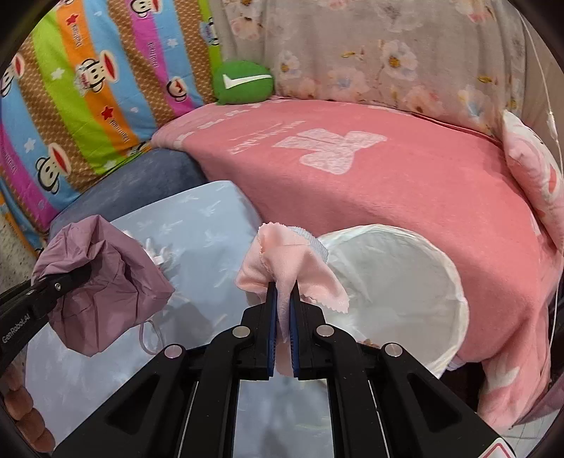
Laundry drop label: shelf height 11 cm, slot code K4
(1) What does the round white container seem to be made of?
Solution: Smooth plastic
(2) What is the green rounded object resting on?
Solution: It is resting on the bed, at the far end near the curtains.
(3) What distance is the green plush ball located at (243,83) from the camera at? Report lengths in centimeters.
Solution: around 97.1 cm
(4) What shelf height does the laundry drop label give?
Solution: The label gives a shelf height of 11 cm.
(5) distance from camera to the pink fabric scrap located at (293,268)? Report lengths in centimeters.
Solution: around 10.7 cm
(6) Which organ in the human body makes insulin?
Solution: The pancreas
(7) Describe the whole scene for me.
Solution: A black gripper holds a piece of light pink cloth in front of a bed with a pink cover. A white round container and a pale blue-grey surface are near the bed, and a dusky mauve cloth is at the left. Behind them hang a brightly striped cartoon curtain and a pale floral one.
